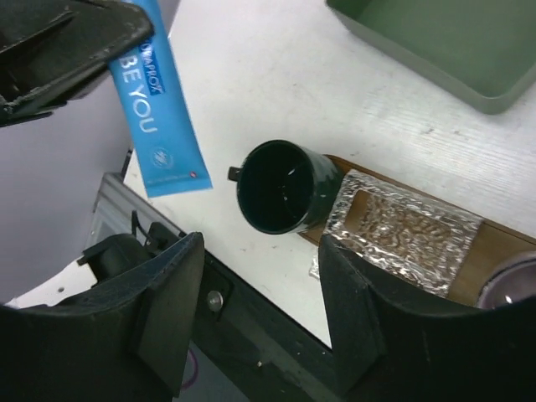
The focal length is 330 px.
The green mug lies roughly 9.5 in from the fingertips.
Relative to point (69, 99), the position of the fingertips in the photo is lower.
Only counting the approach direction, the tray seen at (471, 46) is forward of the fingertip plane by 9.3 in.
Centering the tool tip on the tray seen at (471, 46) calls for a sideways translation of 8.0 in right.
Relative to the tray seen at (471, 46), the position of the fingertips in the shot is lower.
